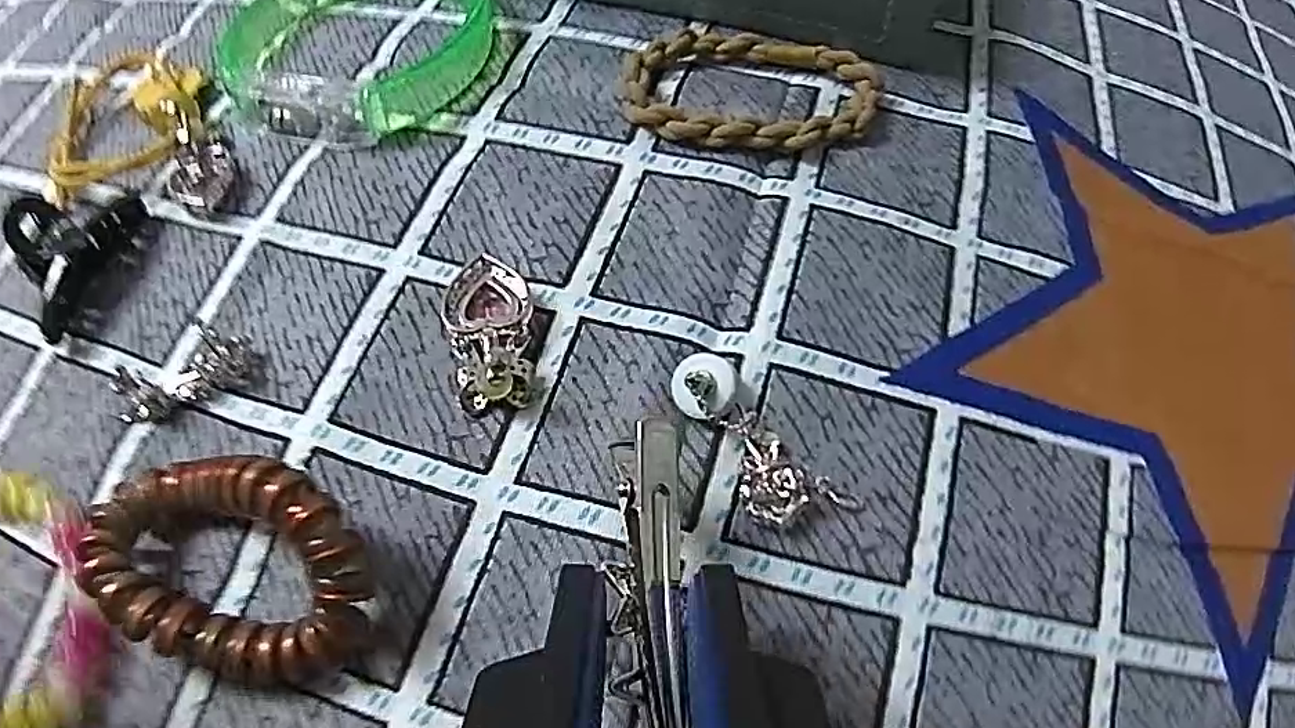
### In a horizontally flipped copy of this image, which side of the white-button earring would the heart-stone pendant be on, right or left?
right

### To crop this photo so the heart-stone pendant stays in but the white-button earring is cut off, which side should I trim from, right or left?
right

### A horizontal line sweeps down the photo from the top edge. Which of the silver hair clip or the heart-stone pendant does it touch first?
the heart-stone pendant

